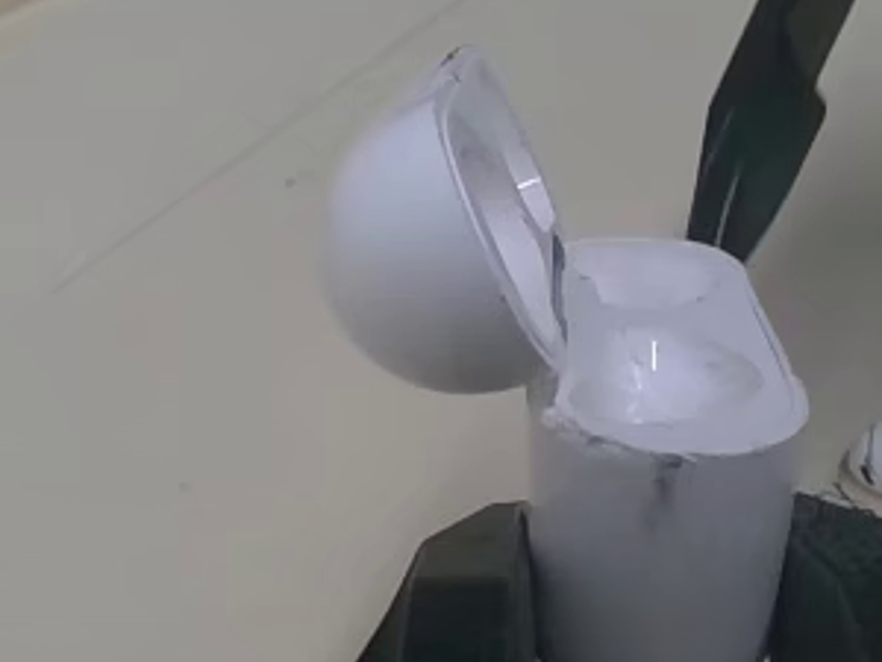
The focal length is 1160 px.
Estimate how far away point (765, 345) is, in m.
0.085
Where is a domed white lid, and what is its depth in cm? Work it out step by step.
Location: (442, 228)
Endpoints: (437, 73), (450, 390)
Apparent size = √((450 − 437)² + (390 − 73)²) = 317 px
True size ≈ 2.3 cm
Depth = focal length × true size ÷ apparent size = 1160 × 2.3 ÷ 317 = 8.4 cm
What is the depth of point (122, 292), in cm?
28.3
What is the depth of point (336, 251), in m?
0.080
